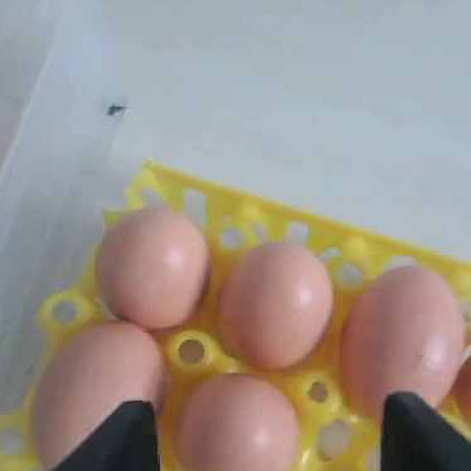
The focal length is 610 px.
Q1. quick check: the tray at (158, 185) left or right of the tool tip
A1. left

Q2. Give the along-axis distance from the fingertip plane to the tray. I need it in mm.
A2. 160

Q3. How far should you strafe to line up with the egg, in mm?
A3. 9 left

